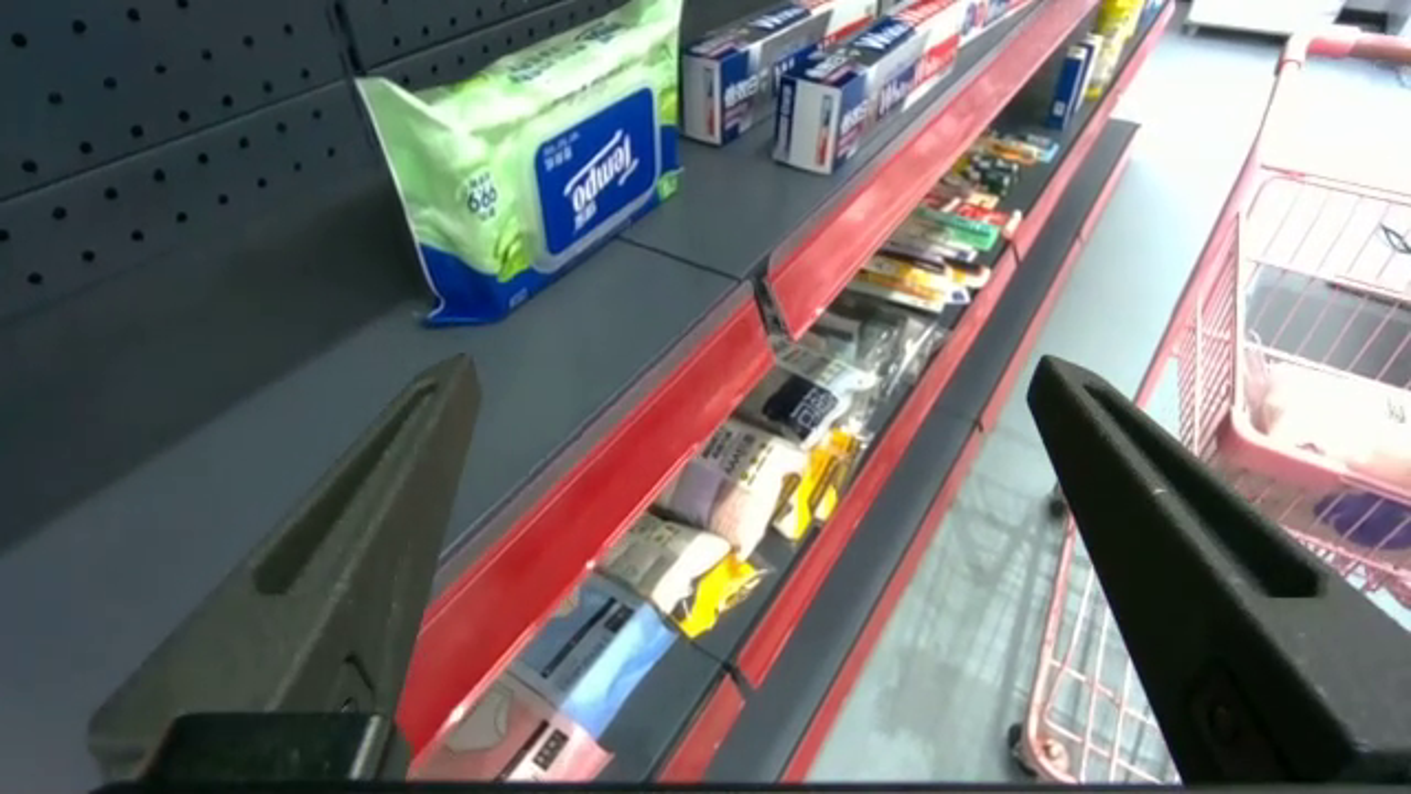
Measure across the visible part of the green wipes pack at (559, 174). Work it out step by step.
Actual span: about 10.0 cm
Edge pixels: (523, 51), (583, 256)
Span in the image = sqrt((583 - 523)^2 + (256 - 51)^2) = 214 px
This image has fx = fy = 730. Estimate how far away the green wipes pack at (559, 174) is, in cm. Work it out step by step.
Depth = focal length * actual span / span in the image = 730 * 10.0 / 214 = 34.1 cm
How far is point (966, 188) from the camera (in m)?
1.27
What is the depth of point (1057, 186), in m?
1.32
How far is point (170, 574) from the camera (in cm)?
26.9
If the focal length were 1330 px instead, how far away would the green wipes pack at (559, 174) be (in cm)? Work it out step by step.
Depth = focal length * actual span / span in the image = 1330 * 10.0 / 214 = 62.1 cm
